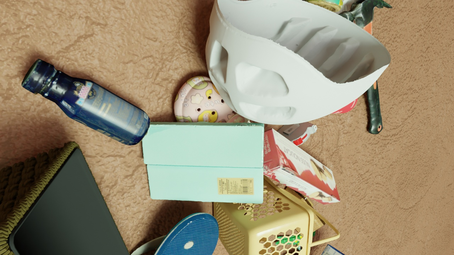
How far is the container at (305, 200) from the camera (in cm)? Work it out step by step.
Opposite edges: (280, 184), (315, 234)
Physical span ≈ 13.1 cm
Span in pixels = sqrt((315 - 280)^2 + (234 - 184)^2) = 61 px
Focal length ≈ 330 px
Distance = focal length * physical span / span in pixels = 330 * 13.1 / 61 = 70.9 cm
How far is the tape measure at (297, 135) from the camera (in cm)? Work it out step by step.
Opposite edges: (277, 131), (316, 131)
Physical span ≈ 7.6 cm
Span in pixels = 316 - 277 = 39 px
Distance = focal length * physical span / span in pixels = 330 * 7.6 / 39 = 64.3 cm
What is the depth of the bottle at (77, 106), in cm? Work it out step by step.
Opposite edges: (26, 72), (146, 132)
Physical span ≈ 17.7 cm
Span in pixels = sqrt((146 - 26)^2 + (132 - 72)^2) = 134 px
Distance = focal length * physical span / span in pixels = 330 * 17.7 / 134 = 43.6 cm
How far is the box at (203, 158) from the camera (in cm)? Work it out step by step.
Opposite edges: (143, 159), (263, 162)
Physical span ≈ 18.6 cm
Span in pixels = sqrt((263 - 143)^2 + (162 - 159)^2) = 120 px
Distance = focal length * physical span / span in pixels = 330 * 18.6 / 120 = 51.2 cm
